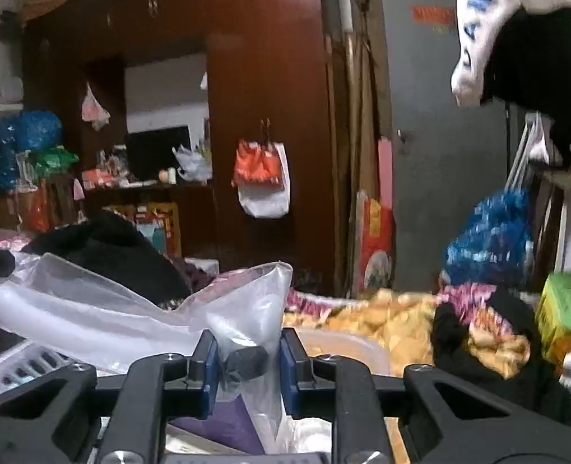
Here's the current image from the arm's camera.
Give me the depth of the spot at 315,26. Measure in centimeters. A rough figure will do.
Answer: About 222 cm.
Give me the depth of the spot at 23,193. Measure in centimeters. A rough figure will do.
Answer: About 268 cm.
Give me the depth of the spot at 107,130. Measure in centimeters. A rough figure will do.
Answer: About 312 cm.
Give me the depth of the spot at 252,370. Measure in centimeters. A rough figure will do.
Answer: About 13 cm.
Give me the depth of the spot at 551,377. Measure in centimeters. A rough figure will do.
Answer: About 80 cm.
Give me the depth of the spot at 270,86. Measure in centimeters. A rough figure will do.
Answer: About 239 cm.
